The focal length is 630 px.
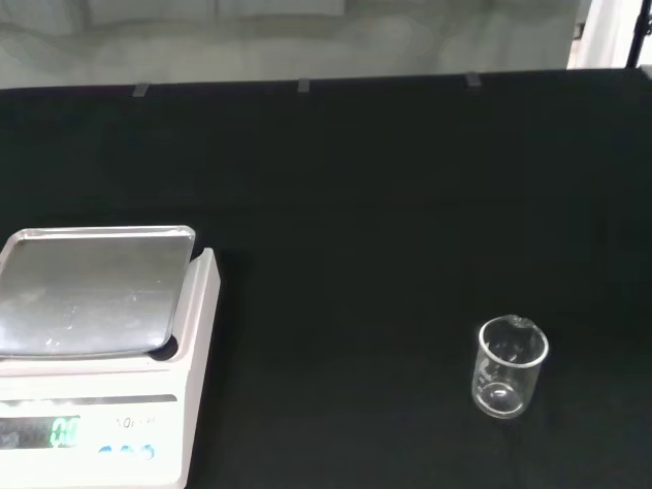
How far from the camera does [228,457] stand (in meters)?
0.527

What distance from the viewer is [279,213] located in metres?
0.761

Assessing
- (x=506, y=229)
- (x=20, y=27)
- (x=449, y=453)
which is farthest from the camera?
(x=20, y=27)

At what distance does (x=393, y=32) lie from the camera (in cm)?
107.4

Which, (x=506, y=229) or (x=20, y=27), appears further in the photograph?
(x=20, y=27)

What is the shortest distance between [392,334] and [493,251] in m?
0.166

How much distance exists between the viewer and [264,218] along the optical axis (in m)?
0.756

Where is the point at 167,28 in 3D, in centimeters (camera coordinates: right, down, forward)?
(-27.2, -37.2, 109.4)

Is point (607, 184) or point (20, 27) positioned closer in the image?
point (607, 184)

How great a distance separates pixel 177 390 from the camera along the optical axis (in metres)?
0.523

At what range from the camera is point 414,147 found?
852 mm

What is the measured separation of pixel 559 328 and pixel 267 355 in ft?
0.926

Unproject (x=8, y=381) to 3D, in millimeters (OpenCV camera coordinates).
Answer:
(-262, 113, 526)

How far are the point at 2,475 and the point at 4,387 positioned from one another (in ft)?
0.241

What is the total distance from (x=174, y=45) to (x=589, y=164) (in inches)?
28.25

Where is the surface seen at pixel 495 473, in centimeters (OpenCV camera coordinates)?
(13.5, 18.3, 50.5)

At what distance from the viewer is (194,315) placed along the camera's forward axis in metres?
0.573

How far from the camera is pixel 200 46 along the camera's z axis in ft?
3.648

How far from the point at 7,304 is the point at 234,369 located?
0.209 metres

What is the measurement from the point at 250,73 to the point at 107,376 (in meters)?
0.742

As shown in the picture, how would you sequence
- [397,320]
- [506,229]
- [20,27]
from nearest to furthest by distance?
[397,320], [506,229], [20,27]

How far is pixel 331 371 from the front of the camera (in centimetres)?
58.5

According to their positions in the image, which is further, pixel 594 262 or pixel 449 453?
pixel 594 262
